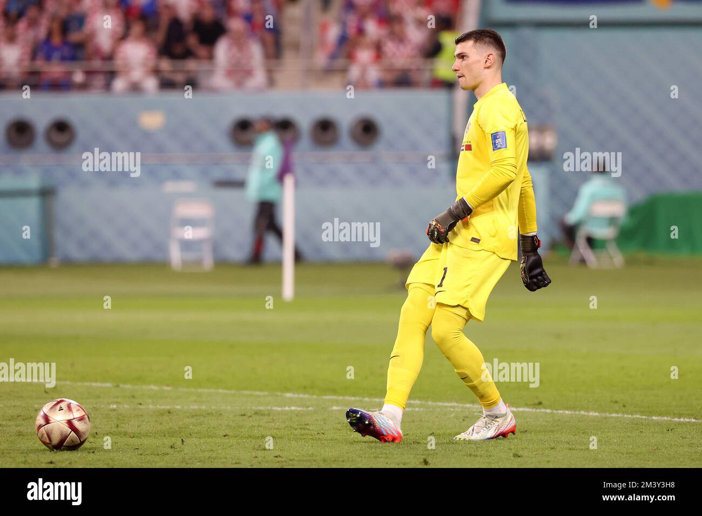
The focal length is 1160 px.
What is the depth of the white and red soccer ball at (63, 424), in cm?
648.4
